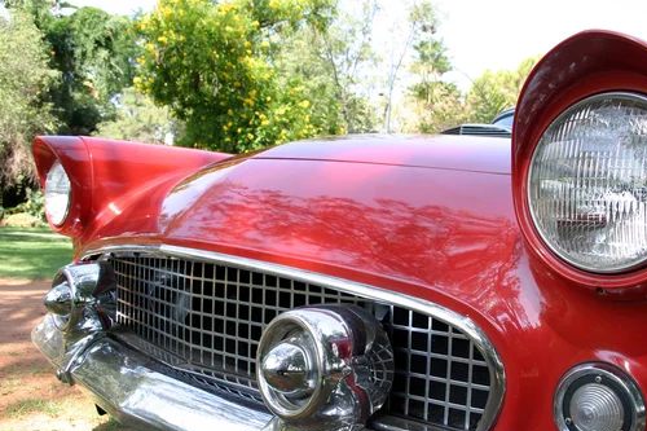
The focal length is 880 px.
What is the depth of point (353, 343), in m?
1.027
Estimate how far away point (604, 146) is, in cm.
92.5
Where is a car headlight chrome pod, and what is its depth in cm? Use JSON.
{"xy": [614, 181], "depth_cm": 91.4}
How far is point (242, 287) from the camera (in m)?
1.269
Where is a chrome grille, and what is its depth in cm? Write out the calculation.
Position in the image: (251, 300)
Endpoints: (119, 290), (489, 383)
Size in the image = sqrt((489 - 119)**2 + (383 - 290)**2) = 382 px
Real size ~ 54.7 cm
Distance = focal length * real size / size in the image = 880 * 54.7 / 382 = 126.0 cm
